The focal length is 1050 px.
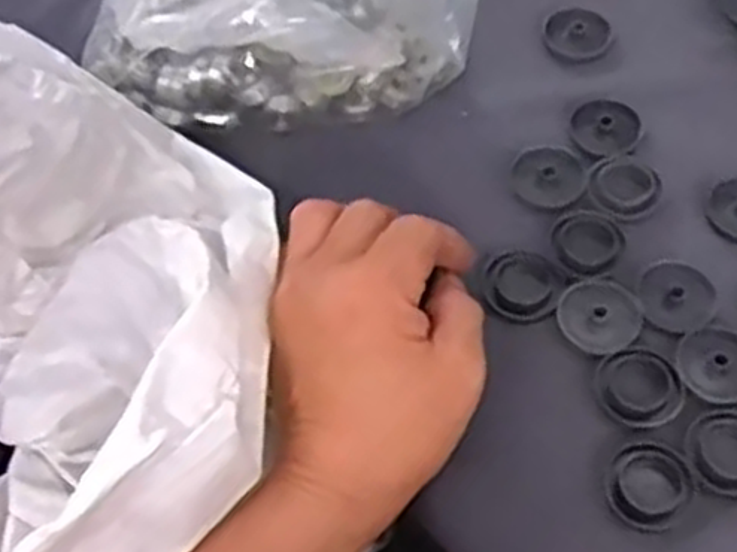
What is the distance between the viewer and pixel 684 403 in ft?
1.31

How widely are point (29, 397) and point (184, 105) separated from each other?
16.2cm

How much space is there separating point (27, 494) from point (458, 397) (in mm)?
156

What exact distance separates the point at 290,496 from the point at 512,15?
0.28 m

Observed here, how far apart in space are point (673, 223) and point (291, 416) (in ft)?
0.61

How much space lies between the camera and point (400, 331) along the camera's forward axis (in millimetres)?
368

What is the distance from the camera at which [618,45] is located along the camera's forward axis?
509 millimetres

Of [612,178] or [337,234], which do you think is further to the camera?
[612,178]

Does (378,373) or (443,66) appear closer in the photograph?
(378,373)

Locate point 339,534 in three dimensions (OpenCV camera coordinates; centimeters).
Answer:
(-1.0, 9.0, 36.2)

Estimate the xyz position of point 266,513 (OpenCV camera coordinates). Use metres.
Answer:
(-0.035, 0.082, 0.361)

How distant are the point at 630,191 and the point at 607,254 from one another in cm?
3.5

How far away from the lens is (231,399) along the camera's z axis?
0.36 m

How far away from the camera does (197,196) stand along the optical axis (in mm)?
449

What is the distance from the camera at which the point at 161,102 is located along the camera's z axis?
0.48 meters

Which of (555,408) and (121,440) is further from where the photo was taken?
(555,408)

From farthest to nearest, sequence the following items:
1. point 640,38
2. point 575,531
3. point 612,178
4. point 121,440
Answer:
point 640,38 → point 612,178 → point 575,531 → point 121,440

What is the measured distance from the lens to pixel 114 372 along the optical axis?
382mm

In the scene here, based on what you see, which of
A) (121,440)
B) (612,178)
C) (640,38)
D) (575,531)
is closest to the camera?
(121,440)

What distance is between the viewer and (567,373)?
1.351ft

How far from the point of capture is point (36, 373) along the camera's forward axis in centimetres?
37.9

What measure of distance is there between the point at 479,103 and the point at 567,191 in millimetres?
66

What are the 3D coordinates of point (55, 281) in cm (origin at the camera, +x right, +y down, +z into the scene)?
(-11.8, 0.2, 40.2)
